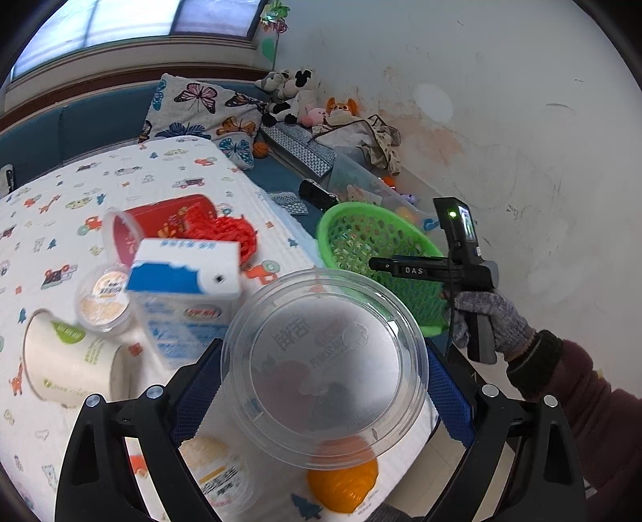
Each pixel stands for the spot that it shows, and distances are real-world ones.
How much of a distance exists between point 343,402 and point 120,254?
9.71 inches

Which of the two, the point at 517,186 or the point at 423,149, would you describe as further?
the point at 423,149

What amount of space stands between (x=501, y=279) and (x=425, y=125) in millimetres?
700

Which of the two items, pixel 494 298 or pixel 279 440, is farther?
pixel 494 298

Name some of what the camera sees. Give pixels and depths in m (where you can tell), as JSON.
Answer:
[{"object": "counter", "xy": [169, 169], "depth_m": 0.348}, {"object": "orange ball", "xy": [345, 486]}, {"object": "clear round plastic tub", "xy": [325, 361]}]

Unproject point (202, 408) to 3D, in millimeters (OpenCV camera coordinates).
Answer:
(-46, 53, 78)

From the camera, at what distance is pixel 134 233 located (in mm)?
150

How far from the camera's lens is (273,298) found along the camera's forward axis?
0.360 feet

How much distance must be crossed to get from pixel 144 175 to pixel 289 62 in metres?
1.418

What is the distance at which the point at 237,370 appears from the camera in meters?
0.100

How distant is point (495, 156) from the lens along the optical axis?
664 mm

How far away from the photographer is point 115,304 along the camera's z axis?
0.150 metres

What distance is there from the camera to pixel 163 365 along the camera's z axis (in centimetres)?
16.1

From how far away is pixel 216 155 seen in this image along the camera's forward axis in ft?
1.388

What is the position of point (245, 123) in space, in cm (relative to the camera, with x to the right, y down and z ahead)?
(-37.2, -74.4, 102.9)

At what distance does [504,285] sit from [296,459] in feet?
3.385

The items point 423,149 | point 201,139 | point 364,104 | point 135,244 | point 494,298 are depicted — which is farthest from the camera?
point 364,104

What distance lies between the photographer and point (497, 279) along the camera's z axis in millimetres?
233
